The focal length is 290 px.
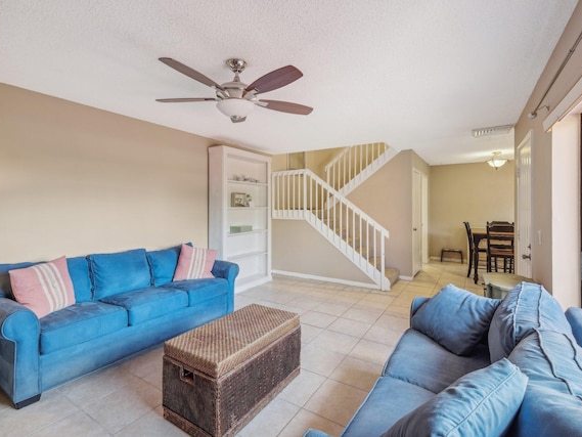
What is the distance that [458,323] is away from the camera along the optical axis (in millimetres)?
1875

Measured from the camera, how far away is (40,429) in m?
1.75

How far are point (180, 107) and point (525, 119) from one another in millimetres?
3736

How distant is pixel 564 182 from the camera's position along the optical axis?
2.08 metres

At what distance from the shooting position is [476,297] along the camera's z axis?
2.02 meters

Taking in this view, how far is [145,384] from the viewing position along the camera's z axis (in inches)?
88.1

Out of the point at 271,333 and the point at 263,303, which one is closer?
the point at 271,333

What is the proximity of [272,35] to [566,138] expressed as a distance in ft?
7.02

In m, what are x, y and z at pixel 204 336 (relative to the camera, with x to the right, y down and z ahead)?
(-0.59, 0.80, 1.97)

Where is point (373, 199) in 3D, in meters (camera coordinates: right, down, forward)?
(1.64, -0.38, 5.80)

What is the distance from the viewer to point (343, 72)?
2.34m

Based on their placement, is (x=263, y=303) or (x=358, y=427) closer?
(x=358, y=427)

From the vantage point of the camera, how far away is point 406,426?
0.82 metres

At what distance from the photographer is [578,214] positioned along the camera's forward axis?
2042 millimetres

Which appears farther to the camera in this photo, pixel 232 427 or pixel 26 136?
pixel 26 136

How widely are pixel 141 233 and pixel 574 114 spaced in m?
4.22

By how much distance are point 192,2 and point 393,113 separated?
2.46 m

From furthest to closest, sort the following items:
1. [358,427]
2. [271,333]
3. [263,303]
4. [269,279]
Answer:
[269,279] > [263,303] > [271,333] > [358,427]

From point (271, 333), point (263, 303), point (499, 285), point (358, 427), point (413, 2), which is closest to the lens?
point (358, 427)

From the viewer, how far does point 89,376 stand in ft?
7.66

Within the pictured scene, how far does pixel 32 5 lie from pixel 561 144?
3.44m

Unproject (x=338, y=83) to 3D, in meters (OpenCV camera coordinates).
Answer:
(0.41, -1.18, 2.55)

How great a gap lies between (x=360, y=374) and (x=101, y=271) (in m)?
2.62
